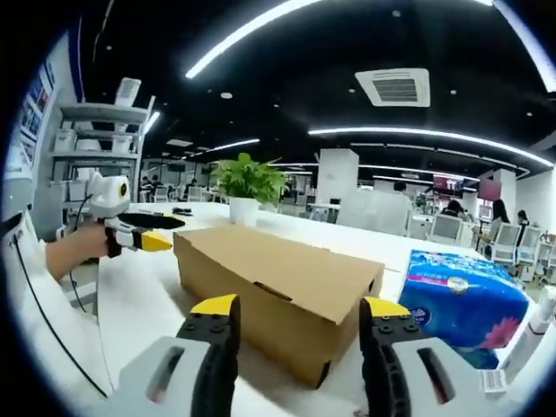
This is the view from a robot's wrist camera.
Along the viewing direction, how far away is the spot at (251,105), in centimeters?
~330.7 cm
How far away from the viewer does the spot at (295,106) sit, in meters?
~3.176 m
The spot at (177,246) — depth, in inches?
~10.7 in
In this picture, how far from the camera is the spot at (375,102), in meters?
~2.294 m
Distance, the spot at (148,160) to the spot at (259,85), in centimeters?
~431.1 cm
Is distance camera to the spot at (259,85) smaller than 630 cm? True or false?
True
